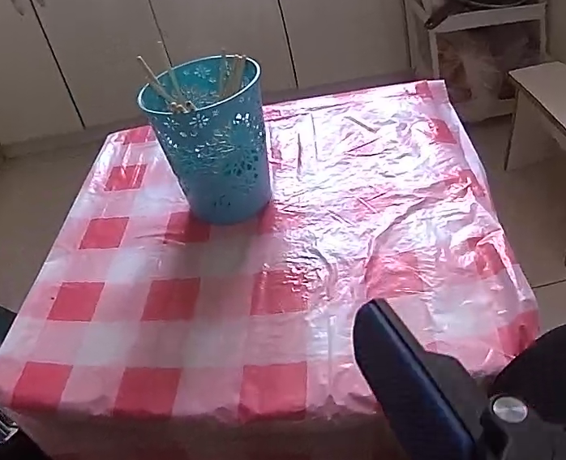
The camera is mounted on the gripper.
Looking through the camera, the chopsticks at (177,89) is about 21.9 in away.
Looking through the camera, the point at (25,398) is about 16.2 in away.
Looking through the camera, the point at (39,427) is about 16.4 in away.
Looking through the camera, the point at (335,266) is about 19.6 in away.
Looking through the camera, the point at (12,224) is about 54.3 in away.
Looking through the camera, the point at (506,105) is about 49.6 in away.
